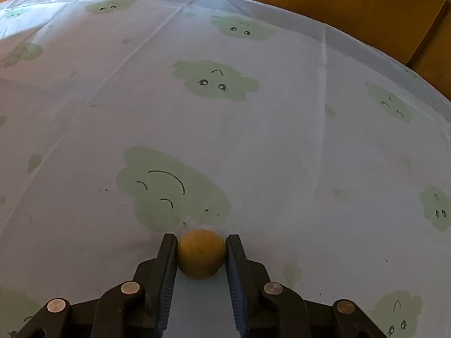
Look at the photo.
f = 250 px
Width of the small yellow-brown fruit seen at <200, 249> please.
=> roughly 0.024 m
